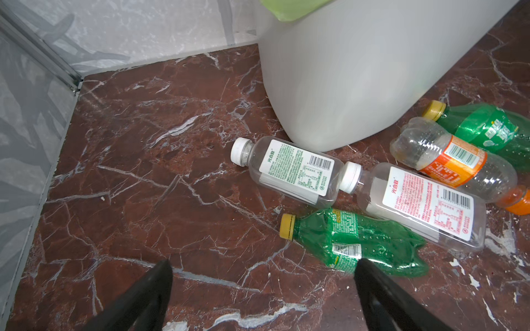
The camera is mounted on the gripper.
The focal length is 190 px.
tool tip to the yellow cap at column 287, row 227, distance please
0.146 m.
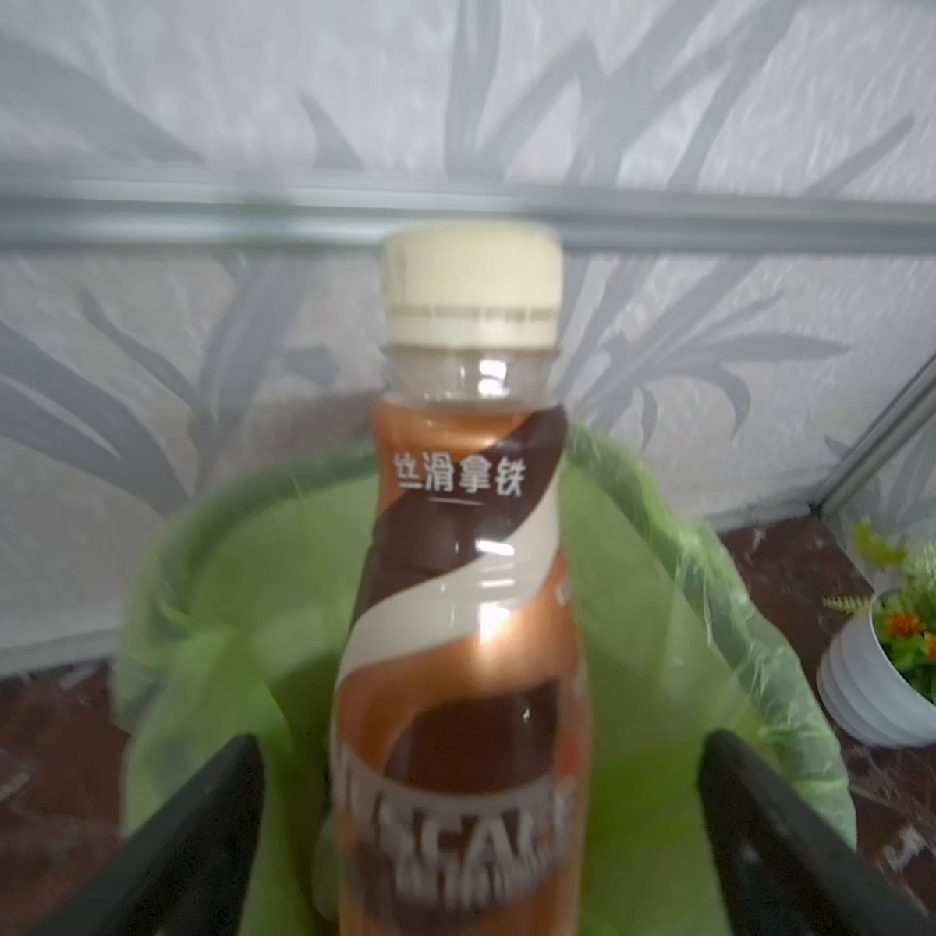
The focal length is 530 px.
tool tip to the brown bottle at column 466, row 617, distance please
0.025 m.
